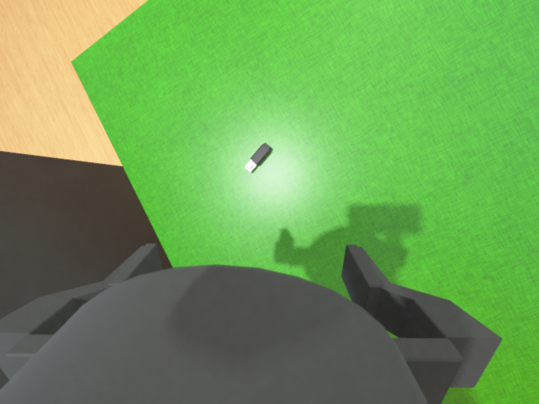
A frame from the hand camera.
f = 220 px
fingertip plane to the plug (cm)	22.4
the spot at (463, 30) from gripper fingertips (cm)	38.2
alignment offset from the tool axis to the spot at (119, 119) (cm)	left by 24.0; up by 5.4
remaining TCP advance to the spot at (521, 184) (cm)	17.4
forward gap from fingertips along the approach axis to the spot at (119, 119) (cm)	29.6
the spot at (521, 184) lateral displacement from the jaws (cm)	right by 31.5
